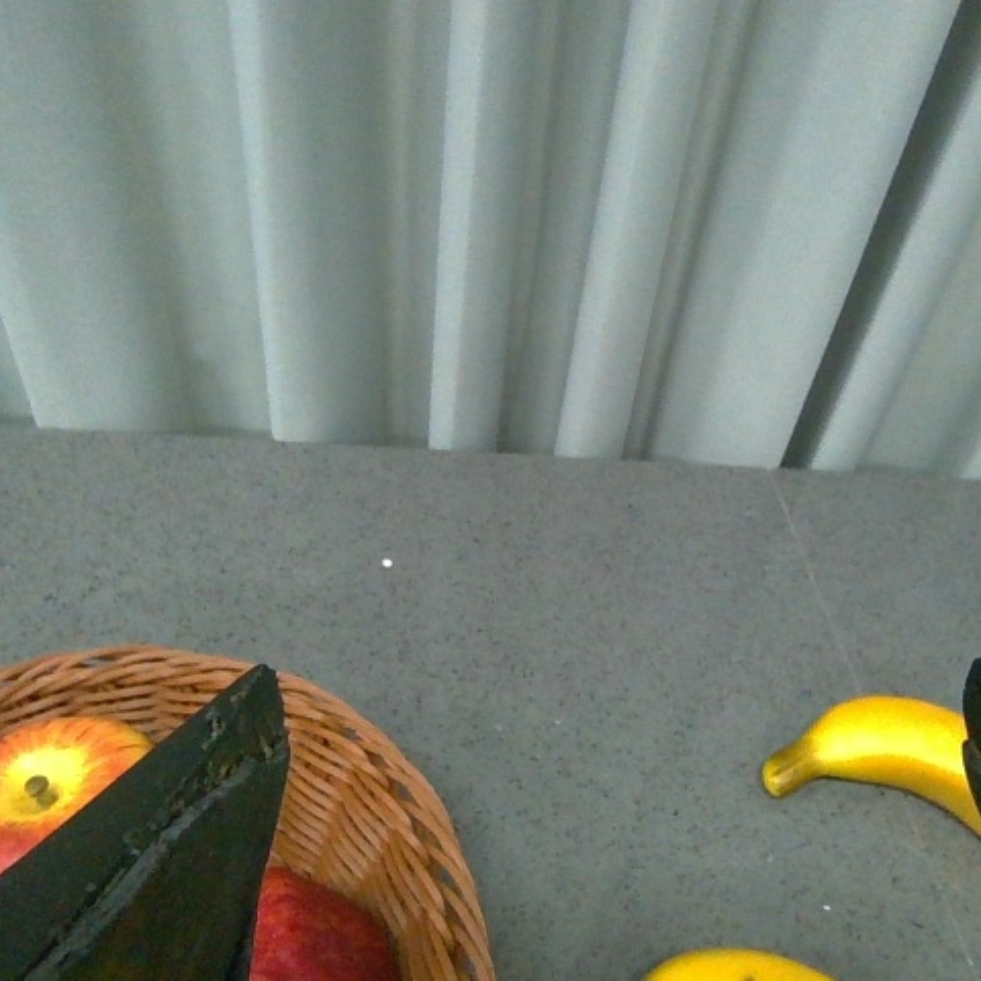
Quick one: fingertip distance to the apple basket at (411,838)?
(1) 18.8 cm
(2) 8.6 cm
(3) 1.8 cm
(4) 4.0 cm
1
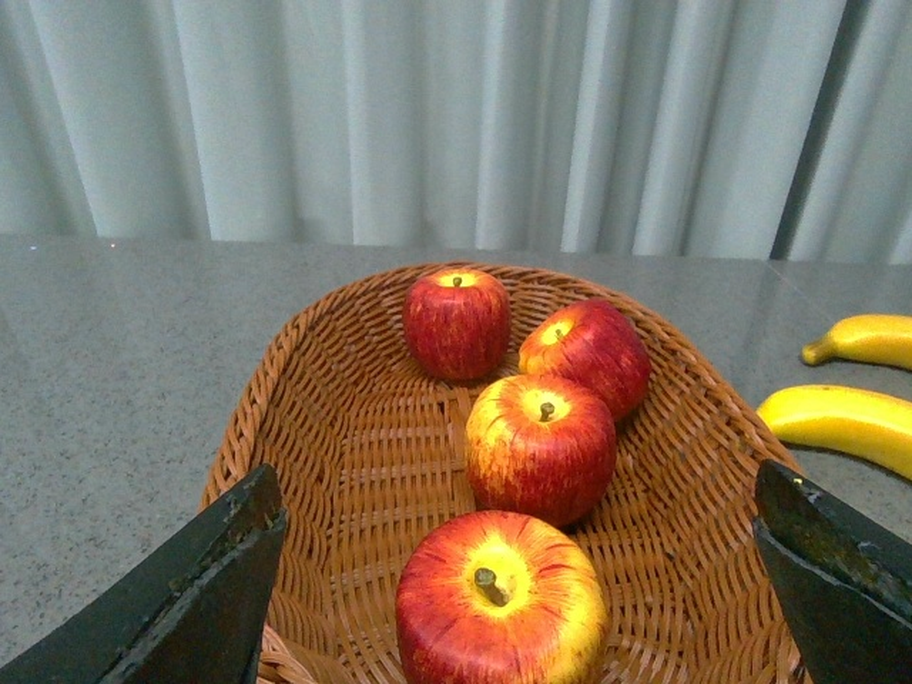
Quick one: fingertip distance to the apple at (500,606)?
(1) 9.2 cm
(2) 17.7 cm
1
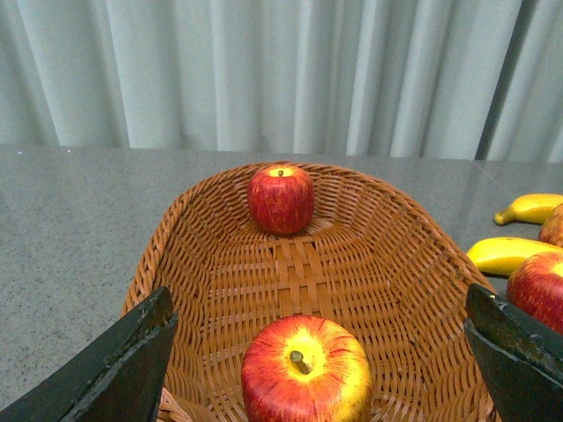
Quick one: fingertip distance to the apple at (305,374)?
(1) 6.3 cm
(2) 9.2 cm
2
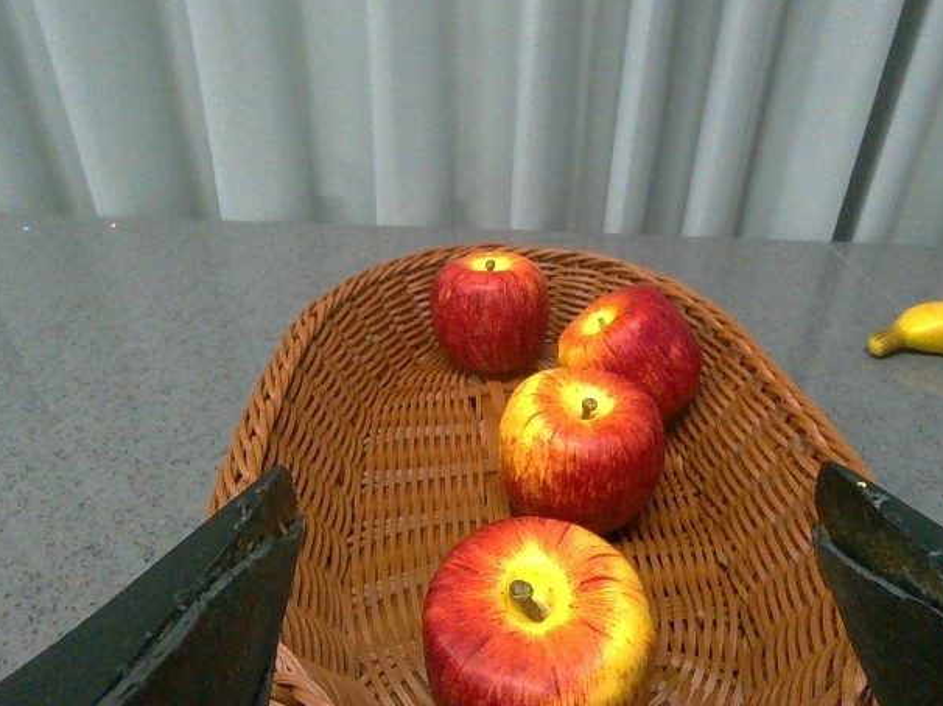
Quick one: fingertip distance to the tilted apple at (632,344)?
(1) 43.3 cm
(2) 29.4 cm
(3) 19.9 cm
3
